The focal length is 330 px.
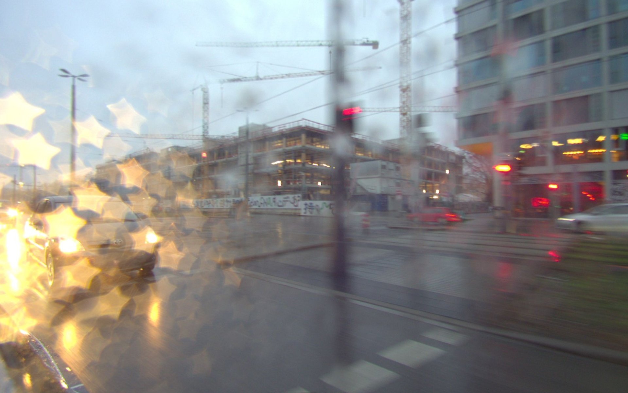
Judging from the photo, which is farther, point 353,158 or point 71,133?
point 353,158

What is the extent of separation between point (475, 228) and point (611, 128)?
961 inches

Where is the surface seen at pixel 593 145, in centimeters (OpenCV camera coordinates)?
(2588, -442, 2974)

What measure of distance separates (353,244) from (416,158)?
3241 mm

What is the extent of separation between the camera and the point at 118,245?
657 cm

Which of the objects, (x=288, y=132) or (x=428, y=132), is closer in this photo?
(x=428, y=132)

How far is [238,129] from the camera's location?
7768cm

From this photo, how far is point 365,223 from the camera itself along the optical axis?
14.2 metres

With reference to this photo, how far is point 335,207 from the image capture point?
42135 millimetres

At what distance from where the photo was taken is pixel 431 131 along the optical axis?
8415 mm

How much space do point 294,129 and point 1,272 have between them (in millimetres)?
58589

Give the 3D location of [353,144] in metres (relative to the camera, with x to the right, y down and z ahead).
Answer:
(10.02, -11.10, 74.15)

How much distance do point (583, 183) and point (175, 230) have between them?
37.7 m

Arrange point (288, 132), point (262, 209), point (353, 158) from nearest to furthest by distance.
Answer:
point (262, 209) < point (288, 132) < point (353, 158)

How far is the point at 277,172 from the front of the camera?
222ft

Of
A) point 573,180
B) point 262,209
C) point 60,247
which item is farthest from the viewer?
point 262,209

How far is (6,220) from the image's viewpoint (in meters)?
21.9

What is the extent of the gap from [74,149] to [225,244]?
2572cm

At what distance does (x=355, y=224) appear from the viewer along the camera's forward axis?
14251mm

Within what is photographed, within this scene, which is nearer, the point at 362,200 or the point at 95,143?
the point at 95,143

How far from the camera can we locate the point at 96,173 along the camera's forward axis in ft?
93.8

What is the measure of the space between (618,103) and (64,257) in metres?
40.0

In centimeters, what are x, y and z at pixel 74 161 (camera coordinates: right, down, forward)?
(-2025, -284, 2814)
